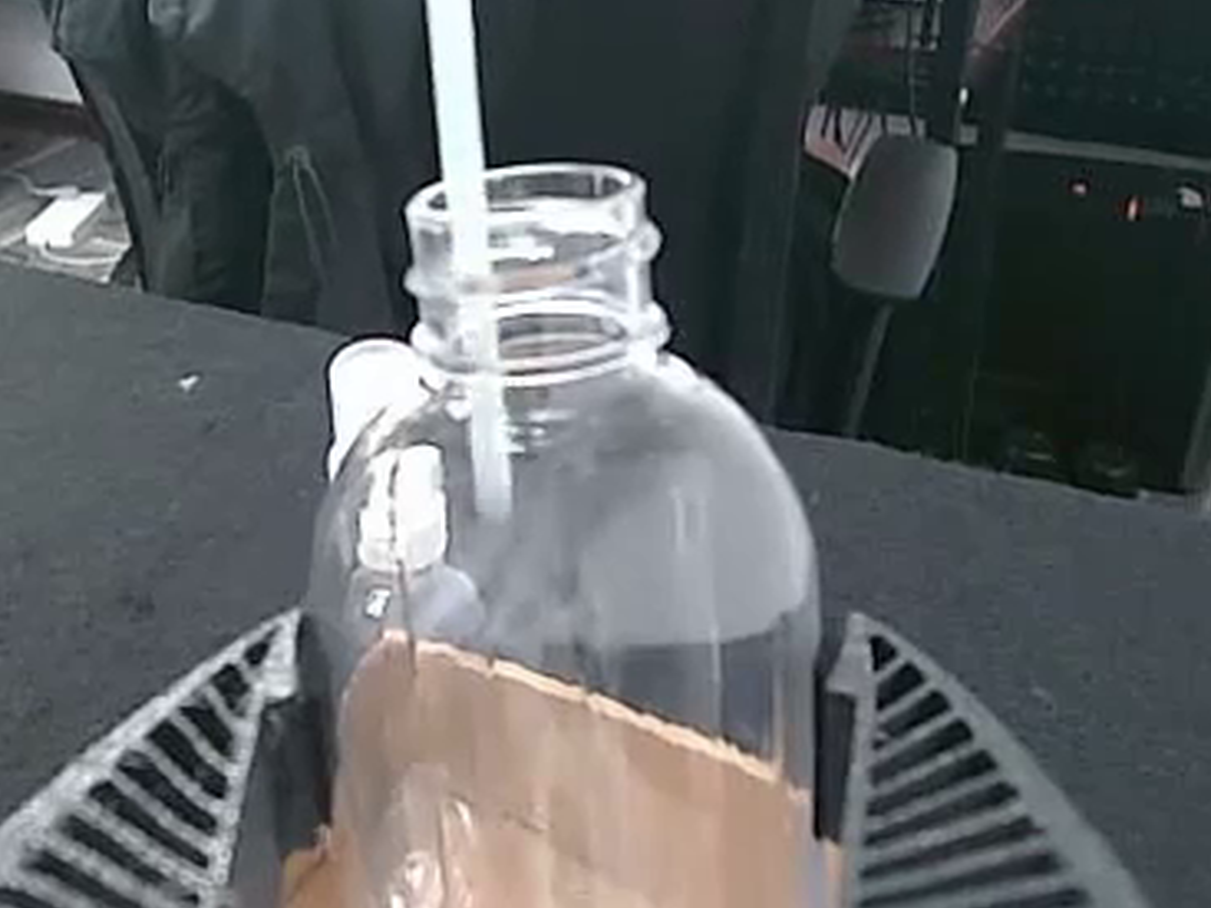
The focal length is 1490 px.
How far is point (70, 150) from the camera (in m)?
2.87
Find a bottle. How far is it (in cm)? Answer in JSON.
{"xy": [572, 728], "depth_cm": 11.7}
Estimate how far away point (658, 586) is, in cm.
11.6
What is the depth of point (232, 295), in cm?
81.7
